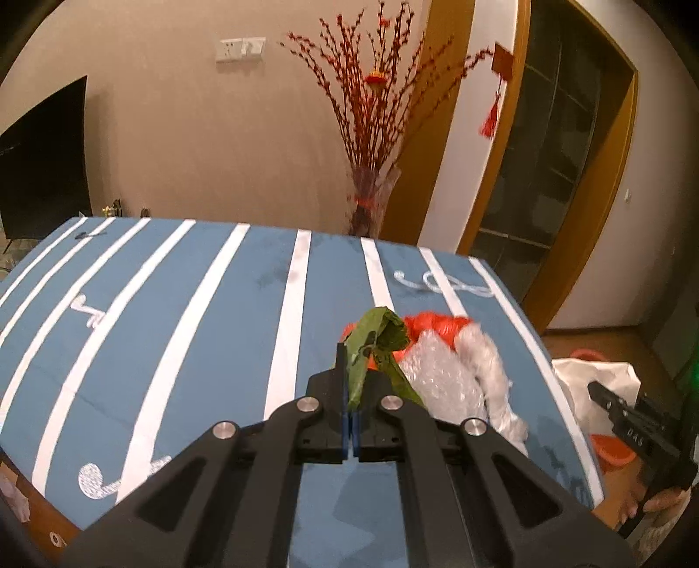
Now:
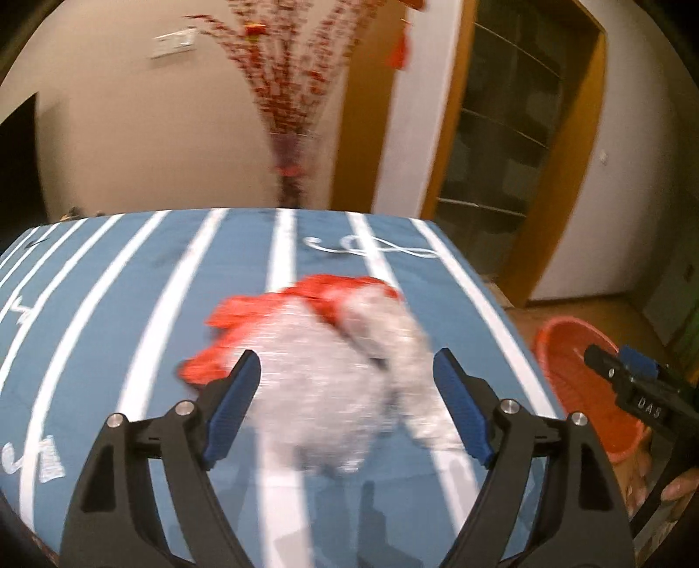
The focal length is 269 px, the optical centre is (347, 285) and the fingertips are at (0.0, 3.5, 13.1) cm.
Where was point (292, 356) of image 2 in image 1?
[440, 374]
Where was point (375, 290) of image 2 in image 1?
[478, 329]
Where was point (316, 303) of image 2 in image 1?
[440, 335]
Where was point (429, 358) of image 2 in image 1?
[504, 380]
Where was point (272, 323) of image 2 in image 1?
[421, 348]
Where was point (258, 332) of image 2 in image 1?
[414, 355]
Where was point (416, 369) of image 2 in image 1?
[499, 387]
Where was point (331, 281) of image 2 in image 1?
[441, 319]
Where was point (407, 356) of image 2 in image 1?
[495, 376]
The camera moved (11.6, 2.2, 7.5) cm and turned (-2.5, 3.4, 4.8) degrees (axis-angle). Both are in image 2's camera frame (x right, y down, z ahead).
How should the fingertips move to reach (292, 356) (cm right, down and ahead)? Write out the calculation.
In image 1: (440, 374)
Lens distortion: too large to triangulate
Depth ≈ 16.6 cm
Right of the camera ≈ -3.6 cm
Down from the camera ≈ 4.5 cm
From the fingertips = (right, down, depth) − fingertips = (-3.6, 4.5, 16.6) − (0.0, 3.5, 13.1) = (-3.6, 1.0, 3.5) cm
Between the fingers? no
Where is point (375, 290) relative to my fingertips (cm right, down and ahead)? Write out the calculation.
In image 1: (478, 329)
Lens distortion: too large to triangulate
Depth ≈ 22.1 cm
Right of the camera = (x − centre x) × depth ÷ focal length = (375 − 347) × 22.1 ÷ 269 = 2.3 cm
Down from the camera = (y − centre y) × depth ÷ focal length = (290 − 285) × 22.1 ÷ 269 = 0.4 cm
From the fingertips = (right, down, depth) − fingertips = (2.3, 0.4, 22.1) − (0.0, 3.5, 13.1) = (2.3, -3.1, 9.0) cm
Between the fingers? no
